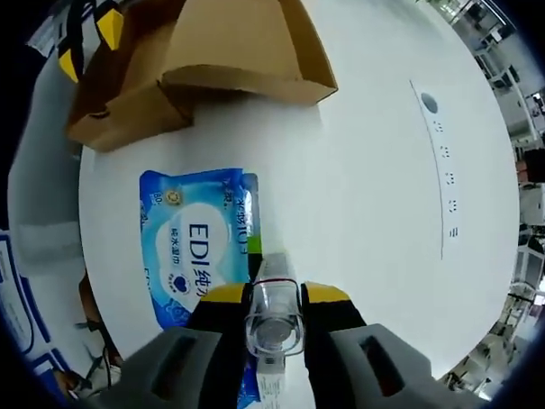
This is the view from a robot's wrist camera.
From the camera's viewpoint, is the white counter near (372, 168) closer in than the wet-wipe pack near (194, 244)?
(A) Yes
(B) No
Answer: (B) No
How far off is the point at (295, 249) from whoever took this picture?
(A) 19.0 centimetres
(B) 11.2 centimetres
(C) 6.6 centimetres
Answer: (A) 19.0 centimetres
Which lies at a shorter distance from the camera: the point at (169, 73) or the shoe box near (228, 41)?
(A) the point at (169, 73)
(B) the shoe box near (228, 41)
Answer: (A) the point at (169, 73)
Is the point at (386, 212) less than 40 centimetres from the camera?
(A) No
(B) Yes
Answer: (B) Yes
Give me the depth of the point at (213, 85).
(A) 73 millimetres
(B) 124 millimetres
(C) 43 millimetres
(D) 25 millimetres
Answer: (B) 124 millimetres
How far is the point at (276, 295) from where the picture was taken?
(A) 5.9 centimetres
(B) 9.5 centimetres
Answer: (B) 9.5 centimetres
